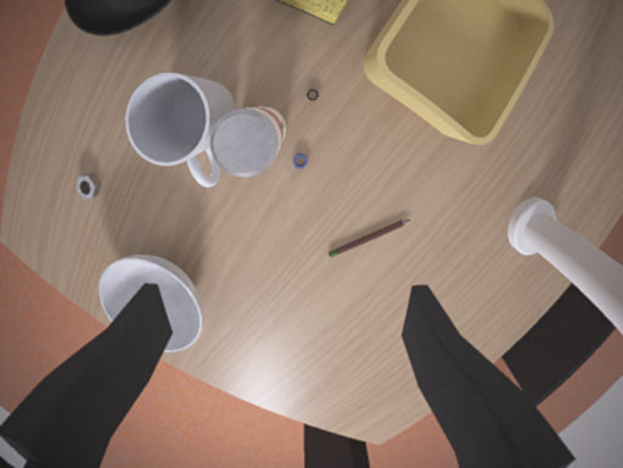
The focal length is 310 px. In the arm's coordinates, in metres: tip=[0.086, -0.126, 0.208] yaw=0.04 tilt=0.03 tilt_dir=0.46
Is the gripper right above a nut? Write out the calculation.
Nut: at (297, 165)
Where the gripper would land: (295, 162)
Gap right in the picture ≈ 0.003 m
Gap up in the picture ≈ -0.003 m
Picture right, in the arm's axes = (cos(yaw), sin(yaw)) = (cos(0.04), sin(0.04)) = (0.999, 0.040)
Picture up, in the arm's axes = (-sin(yaw), cos(yaw)) = (-0.040, 0.999)
Move = gap right · picture right + gap up · picture up = 0.003 · (0.999, 0.040) + (-0.003) · (-0.040, 0.999) = (0.003, -0.003) m
Goal = tip + move = (0.086, -0.126) + (0.003, -0.003) = (0.089, -0.129) m
Distance to move = √(0.003² + (-0.003)²) = 0.004 m
Lined up (within 0.02 m)? 0.004 < 0.02, so yes
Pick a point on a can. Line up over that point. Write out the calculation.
Can: at (247, 140)
Where the gripper would land: (295, 162)
Gap right in the picture ≈ -0.032 m
Gap up in the picture ≈ 0.041 m
Picture right, in the arm's axes = (cos(yaw), sin(yaw)) = (cos(0.04), sin(0.04)) = (0.999, 0.040)
Picture up, in the arm's axes = (-sin(yaw), cos(yaw)) = (-0.040, 0.999)
Move = gap right · picture right + gap up · picture up = -0.032 · (0.999, 0.040) + 0.041 · (-0.040, 0.999) = (-0.034, 0.040) m
Goal = tip + move = (0.086, -0.126) + (-0.034, 0.040) = (0.052, -0.086) m
Distance to move = √((-0.034)² + 0.040²) = 0.052 m
Lined up to begin with (within 0.02 m)? 0.052 ≥ 0.02, so no
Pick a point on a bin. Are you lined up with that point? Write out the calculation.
Bin: at (460, 60)
Where the gripper would land: (295, 162)
Gap right in the picture ≈ 0.202 m
Gap up in the picture ≈ 0.134 m
Picture right, in the arm's axes = (cos(yaw), sin(yaw)) = (cos(0.04), sin(0.04)) = (0.999, 0.040)
Picture up, in the arm's axes = (-sin(yaw), cos(yaw)) = (-0.040, 0.999)
Move = gap right · picture right + gap up · picture up = 0.202 · (0.999, 0.040) + 0.134 · (-0.040, 0.999) = (0.196, 0.142) m
Goal = tip + move = (0.086, -0.126) + (0.196, 0.142) = (0.282, 0.016) m
Distance to move = √(0.196² + 0.142²) = 0.242 m
Lined up (within 0.02 m)? 0.242 ≥ 0.02, so no
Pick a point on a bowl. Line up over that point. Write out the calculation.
Bowl: at (172, 291)
Where the gripper would land: (295, 162)
Gap right in the picture ≈ -0.189 m
Gap up in the picture ≈ -0.183 m
Picture right, in the arm's axes = (cos(yaw), sin(yaw)) = (cos(0.04), sin(0.04)) = (0.999, 0.040)
Picture up, in the arm's axes = (-sin(yaw), cos(yaw)) = (-0.040, 0.999)
Move = gap right · picture right + gap up · picture up = -0.189 · (0.999, 0.040) + (-0.183) · (-0.040, 0.999) = (-0.181, -0.190) m
Goal = tip + move = (0.086, -0.126) + (-0.181, -0.190) = (-0.095, -0.316) m
Distance to move = √((-0.181)² + (-0.190)²) = 0.262 m
Lined up to begin with (within 0.02 m)? 0.262 ≥ 0.02, so no
